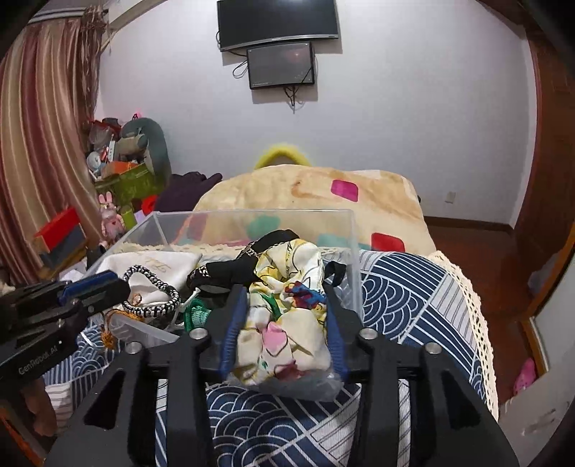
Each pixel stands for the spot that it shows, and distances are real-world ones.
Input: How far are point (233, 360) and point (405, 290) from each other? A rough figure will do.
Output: approx. 6 inches
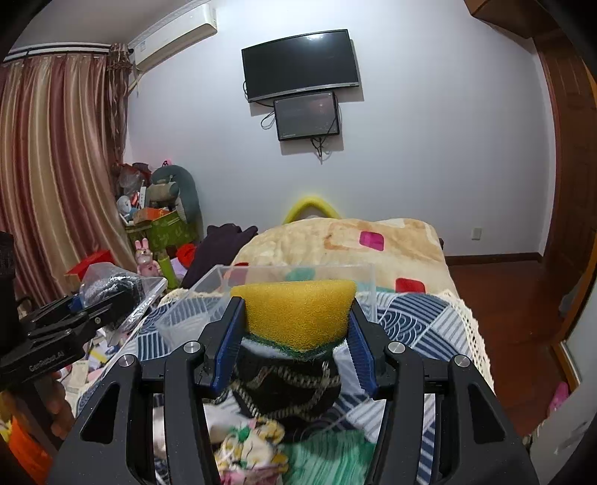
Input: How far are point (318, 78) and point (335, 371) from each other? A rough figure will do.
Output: approx. 59 inches
